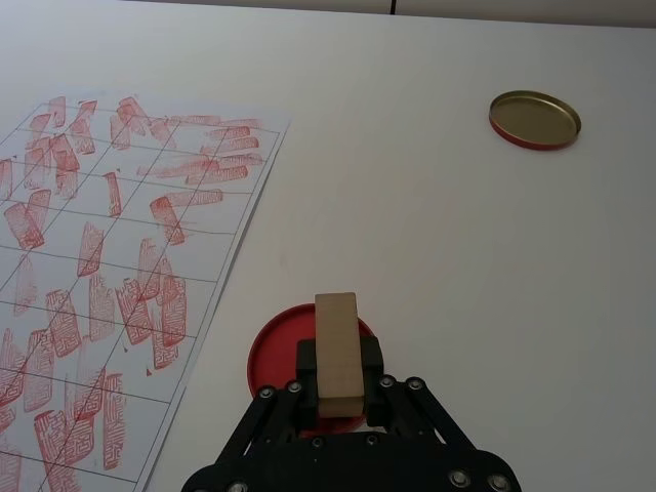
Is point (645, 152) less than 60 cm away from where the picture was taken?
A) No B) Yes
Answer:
B) Yes
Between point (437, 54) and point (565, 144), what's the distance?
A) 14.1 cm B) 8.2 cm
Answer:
A) 14.1 cm
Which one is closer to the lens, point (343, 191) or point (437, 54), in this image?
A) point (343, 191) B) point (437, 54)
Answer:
A) point (343, 191)
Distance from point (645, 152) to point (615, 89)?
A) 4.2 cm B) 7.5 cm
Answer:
B) 7.5 cm
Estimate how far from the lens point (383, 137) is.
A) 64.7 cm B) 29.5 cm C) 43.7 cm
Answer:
B) 29.5 cm
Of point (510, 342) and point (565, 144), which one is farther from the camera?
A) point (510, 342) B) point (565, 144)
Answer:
B) point (565, 144)
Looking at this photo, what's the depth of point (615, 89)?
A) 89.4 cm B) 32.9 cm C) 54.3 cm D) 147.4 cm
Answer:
B) 32.9 cm
